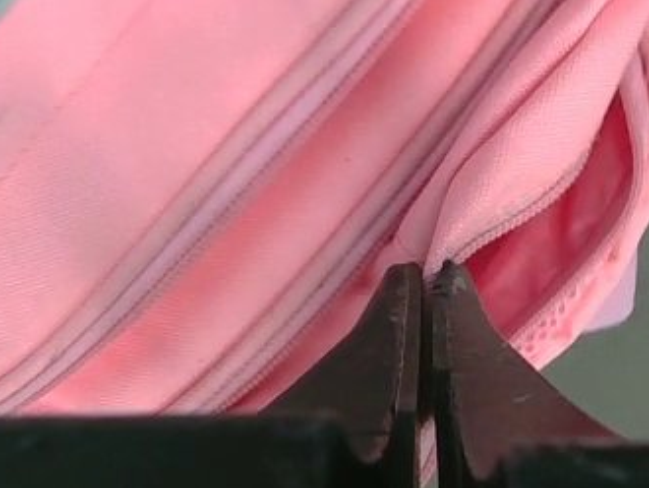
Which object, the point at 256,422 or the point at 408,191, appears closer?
the point at 256,422

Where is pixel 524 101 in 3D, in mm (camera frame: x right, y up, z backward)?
(39, 28, -146)

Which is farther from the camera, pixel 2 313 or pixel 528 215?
pixel 2 313

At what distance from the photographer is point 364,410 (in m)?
0.081

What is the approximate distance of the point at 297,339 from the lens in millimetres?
163

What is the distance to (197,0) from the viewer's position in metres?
0.154

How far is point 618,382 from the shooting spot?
28.9cm

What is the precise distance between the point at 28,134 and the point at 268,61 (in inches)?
1.94

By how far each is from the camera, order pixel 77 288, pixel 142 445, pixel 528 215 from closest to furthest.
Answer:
pixel 142 445
pixel 528 215
pixel 77 288

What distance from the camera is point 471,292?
0.126 m

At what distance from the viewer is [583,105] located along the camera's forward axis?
0.145 meters

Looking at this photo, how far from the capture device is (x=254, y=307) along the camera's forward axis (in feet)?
0.537

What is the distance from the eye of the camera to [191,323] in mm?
167

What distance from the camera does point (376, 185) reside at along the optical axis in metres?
0.161

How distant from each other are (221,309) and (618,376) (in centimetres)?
18.6

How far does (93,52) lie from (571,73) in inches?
3.71

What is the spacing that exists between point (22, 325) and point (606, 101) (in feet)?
0.417

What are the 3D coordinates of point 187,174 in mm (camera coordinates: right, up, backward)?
(-27, 14, -160)

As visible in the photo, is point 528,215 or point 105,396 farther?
point 105,396

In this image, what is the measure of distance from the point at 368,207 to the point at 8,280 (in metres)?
0.074

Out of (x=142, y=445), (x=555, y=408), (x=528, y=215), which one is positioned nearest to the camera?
(x=142, y=445)

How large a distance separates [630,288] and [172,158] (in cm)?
19.0

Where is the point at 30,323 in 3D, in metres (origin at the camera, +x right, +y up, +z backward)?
(-0.059, -0.016, -0.165)
